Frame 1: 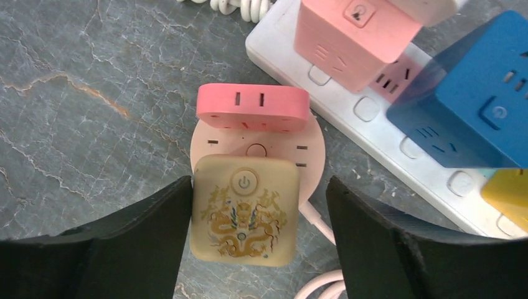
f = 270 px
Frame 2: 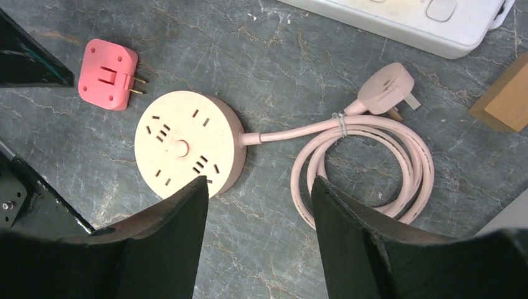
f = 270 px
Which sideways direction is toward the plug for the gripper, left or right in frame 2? Left
